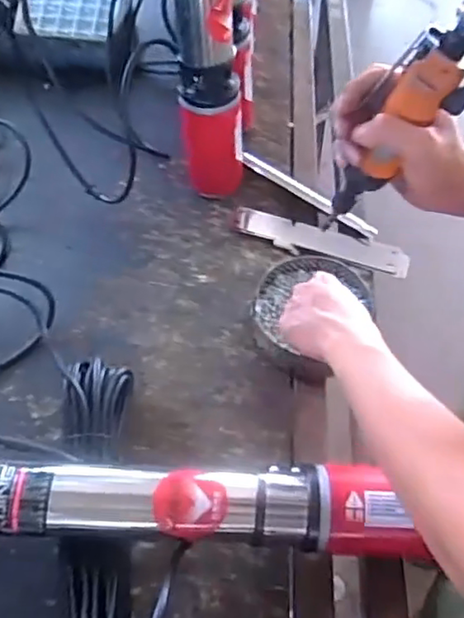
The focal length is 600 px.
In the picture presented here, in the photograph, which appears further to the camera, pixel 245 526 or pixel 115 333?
pixel 115 333

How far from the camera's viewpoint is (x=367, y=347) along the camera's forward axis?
1.721 feet

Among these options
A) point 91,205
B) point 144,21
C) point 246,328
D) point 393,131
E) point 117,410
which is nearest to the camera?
point 393,131

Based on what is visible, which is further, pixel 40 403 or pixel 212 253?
pixel 212 253

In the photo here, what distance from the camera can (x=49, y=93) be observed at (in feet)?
3.153

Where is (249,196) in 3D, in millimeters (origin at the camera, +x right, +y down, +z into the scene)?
(26, -163, 859)

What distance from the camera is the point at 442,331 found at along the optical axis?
4.787 feet

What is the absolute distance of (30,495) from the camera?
1.807ft

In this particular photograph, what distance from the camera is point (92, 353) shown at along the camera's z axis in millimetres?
736

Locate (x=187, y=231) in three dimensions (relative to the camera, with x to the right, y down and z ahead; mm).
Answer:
(-61, -108, 830)

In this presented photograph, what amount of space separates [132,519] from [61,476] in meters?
0.073

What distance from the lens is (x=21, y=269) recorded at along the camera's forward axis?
0.815 m

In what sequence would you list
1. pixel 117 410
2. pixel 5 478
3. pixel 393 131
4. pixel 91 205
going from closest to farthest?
pixel 393 131 → pixel 5 478 → pixel 117 410 → pixel 91 205

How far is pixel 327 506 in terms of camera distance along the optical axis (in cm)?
57.4

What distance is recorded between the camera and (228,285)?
0.787 meters

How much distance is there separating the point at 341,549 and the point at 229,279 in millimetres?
353

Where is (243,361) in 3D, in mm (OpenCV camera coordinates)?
(15, 59, 716)

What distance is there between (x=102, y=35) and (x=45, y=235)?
0.430 m

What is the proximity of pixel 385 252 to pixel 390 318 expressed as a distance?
28.14 inches

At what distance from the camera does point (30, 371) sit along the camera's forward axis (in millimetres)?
720

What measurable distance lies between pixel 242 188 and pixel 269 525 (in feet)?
1.545

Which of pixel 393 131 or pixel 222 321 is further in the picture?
pixel 222 321

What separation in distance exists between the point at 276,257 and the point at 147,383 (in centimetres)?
23.4
